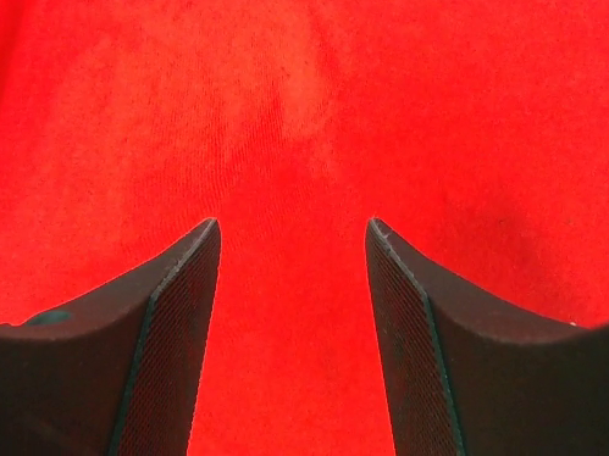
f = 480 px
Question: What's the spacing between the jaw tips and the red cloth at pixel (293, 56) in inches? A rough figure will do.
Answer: Around 5 in, I'd say.

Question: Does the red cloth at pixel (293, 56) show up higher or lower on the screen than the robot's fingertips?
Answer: The red cloth at pixel (293, 56) is higher in the 2D image.

